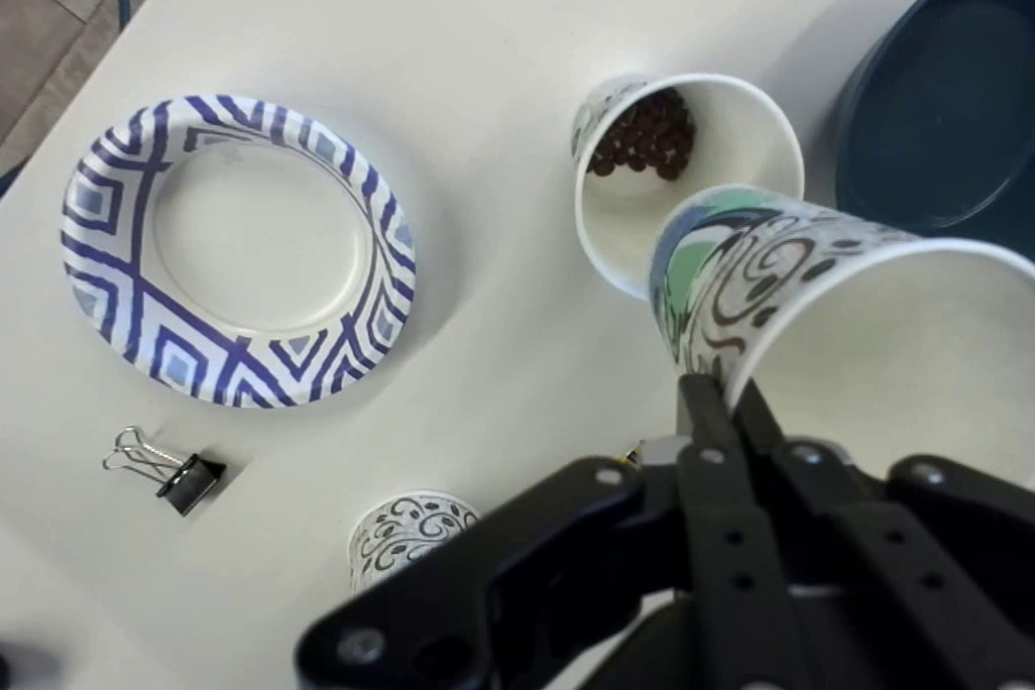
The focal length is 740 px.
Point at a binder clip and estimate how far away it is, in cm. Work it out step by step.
Position in the image: (189, 484)
Edge pixels: (116, 437), (208, 493)
Size in pixels = sqrt((208 - 116)**2 + (493 - 437)**2) = 108 px
Actual size ~ 5.7 cm
Distance = focal length * actual size / size in pixels = 740 * 5.7 / 108 = 39.1 cm
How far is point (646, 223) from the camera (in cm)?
39.2
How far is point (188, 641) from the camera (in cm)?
47.4
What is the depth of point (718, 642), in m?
0.077
